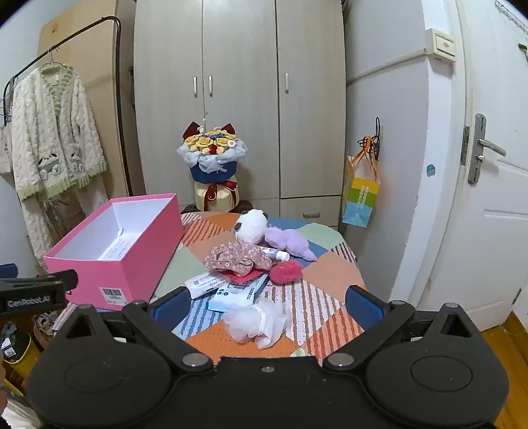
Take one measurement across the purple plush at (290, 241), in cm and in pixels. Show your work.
Physical span ≈ 10.1 cm
Endpoints: (265, 230), (309, 249)
Span in pixels = √((309 - 265)² + (249 - 230)²) = 48 px
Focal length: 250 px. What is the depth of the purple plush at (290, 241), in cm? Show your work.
Distance from the camera = focal length · physical span / span in pixels = 250 · 10.1 / 48 = 52.6 cm
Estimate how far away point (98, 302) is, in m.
0.354
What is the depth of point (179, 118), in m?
1.030
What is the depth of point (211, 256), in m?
0.398
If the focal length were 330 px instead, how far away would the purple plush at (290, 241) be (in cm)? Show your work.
Distance from the camera = focal length · physical span / span in pixels = 330 · 10.1 / 48 = 69.4 cm
